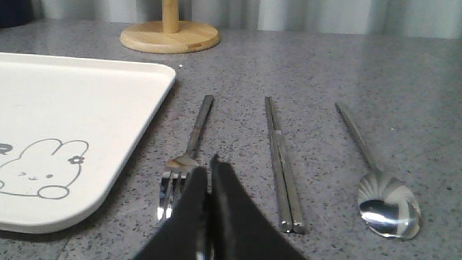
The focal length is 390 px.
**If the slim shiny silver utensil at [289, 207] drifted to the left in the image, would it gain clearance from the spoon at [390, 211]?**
Yes

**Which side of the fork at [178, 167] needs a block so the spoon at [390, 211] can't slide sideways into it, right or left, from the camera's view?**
Right

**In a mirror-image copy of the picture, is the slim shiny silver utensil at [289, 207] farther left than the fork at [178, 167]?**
Yes

